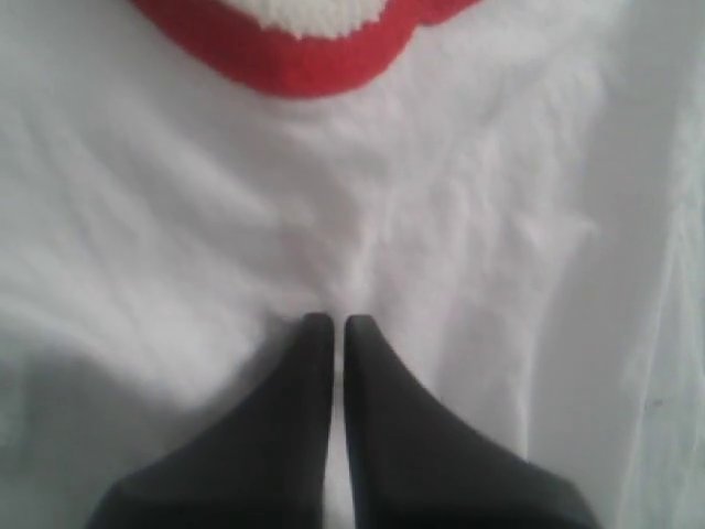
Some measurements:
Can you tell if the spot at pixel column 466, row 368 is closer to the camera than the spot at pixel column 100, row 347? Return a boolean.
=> false
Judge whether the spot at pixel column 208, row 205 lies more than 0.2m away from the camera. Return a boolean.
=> false
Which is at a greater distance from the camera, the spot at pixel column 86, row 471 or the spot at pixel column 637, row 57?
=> the spot at pixel column 637, row 57
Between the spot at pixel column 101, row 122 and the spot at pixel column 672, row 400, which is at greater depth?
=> the spot at pixel column 672, row 400
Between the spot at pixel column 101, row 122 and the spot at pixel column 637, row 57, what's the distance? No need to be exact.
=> around 0.18m
